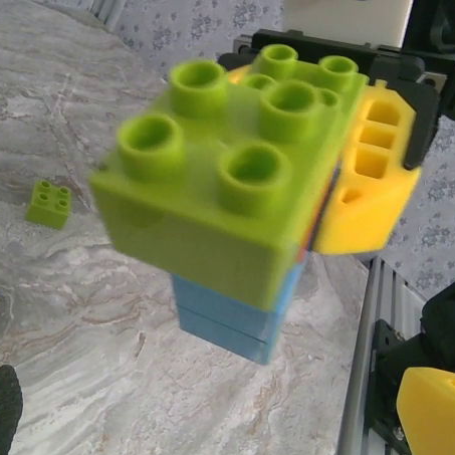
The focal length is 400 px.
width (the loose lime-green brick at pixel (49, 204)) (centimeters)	3.2
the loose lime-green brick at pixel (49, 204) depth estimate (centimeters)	32.9
